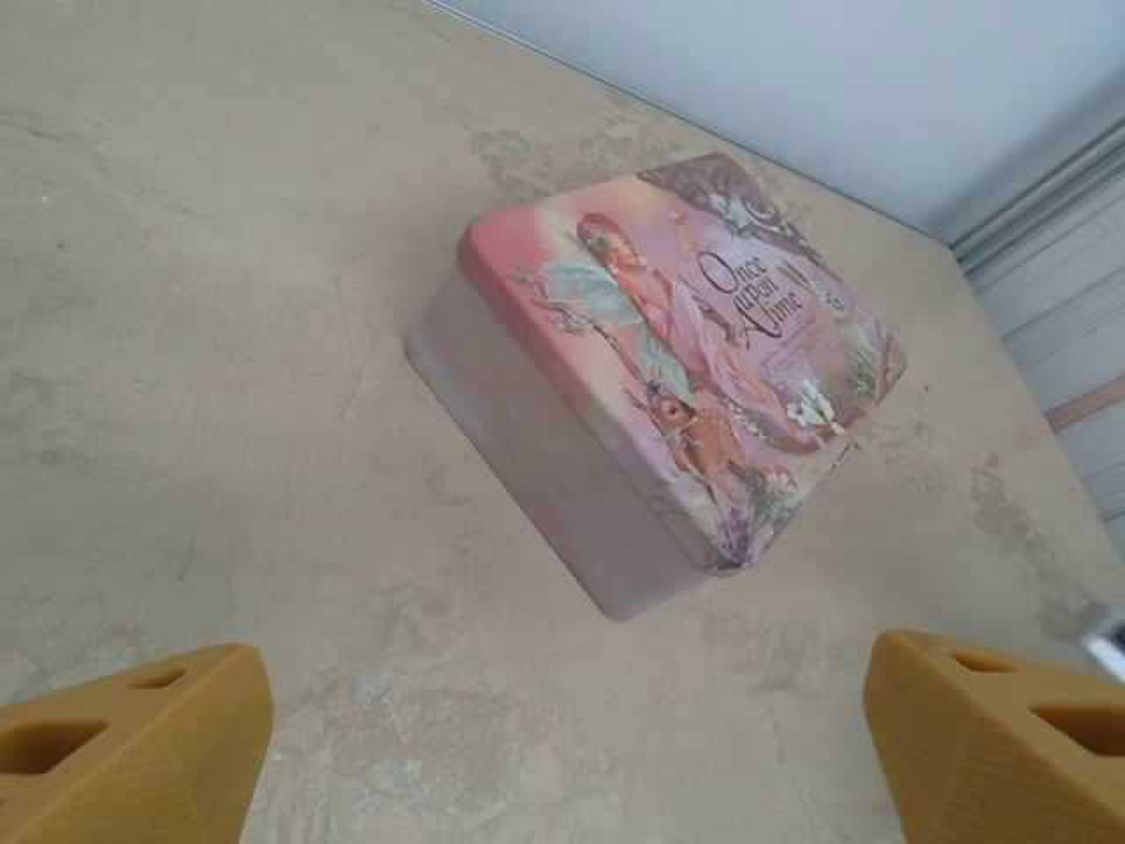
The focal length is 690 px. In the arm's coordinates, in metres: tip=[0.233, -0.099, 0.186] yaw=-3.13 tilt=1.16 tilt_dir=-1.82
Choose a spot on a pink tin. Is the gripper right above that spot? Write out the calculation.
Pink tin: pixel (651, 356)
Going straight down, the gripper lands at: (289, 814)
Gap right in the picture ≈ 0.092 m
Gap up in the picture ≈ 0.168 m
Picture right, in the arm's axes = (cos(yaw), sin(yaw)) = (cos(-3.13), sin(-3.13)) = (-1.000, -0.012)
Picture up, in the arm's axes = (-sin(yaw), cos(yaw)) = (0.012, -1.000)
Move = gap right × picture right + gap up × picture up = 0.092 × (-1.000, -0.012) + 0.168 × (0.012, -1.000) = (-0.090, -0.169) m
Goal = tip + move = (0.233, -0.099) + (-0.090, -0.169) = (0.143, -0.268) m
Distance to move = √((-0.090)² + (-0.169)²) = 0.191 m
Lined up (within 0.02 m)? 0.191 ≥ 0.02, so no
